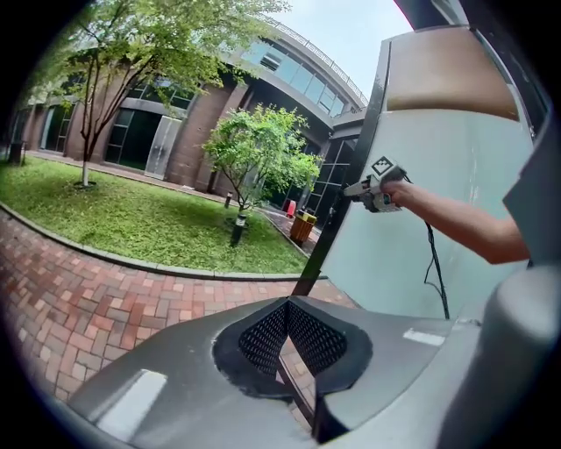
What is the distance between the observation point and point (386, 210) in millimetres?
302

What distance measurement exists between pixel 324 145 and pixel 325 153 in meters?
0.435

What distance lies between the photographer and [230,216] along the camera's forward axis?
3290 millimetres

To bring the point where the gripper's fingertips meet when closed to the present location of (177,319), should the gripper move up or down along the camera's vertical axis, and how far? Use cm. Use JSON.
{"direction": "down", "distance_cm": 65.0}

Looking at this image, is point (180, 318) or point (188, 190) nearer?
point (180, 318)

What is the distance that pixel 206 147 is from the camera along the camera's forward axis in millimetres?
2222

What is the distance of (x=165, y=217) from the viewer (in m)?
1.880

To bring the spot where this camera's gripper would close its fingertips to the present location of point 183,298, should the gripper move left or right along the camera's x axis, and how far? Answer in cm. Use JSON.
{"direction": "left", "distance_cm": 84.2}

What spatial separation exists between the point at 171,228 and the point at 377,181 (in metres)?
2.394

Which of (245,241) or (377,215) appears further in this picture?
(245,241)

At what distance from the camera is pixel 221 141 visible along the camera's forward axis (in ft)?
6.953

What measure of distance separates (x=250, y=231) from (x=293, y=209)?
3.808 metres

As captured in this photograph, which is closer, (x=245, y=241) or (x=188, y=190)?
(x=245, y=241)

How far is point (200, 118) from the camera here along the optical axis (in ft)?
13.038

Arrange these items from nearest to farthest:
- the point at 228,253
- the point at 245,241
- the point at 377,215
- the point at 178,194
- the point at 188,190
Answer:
1. the point at 377,215
2. the point at 228,253
3. the point at 245,241
4. the point at 178,194
5. the point at 188,190

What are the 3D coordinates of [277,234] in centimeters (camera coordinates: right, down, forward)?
(-11.0, 26.6, 334.1)

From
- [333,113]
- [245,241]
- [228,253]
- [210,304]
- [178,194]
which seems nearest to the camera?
[210,304]

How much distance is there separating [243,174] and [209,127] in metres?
3.974

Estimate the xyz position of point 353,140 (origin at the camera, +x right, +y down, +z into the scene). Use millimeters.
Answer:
(3221, -3746, 4910)

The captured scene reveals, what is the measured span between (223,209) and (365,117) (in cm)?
382.7

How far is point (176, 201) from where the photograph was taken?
278.5cm

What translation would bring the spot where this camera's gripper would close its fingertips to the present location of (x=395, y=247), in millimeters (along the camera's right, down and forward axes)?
(347, 20, 223)

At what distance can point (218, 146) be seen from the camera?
210.6cm

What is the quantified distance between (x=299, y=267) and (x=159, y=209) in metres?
2.888

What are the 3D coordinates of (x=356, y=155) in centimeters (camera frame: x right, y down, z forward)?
(33.0, -30.4, 50.1)

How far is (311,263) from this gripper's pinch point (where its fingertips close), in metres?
0.533

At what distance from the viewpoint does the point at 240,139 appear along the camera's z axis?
2188mm
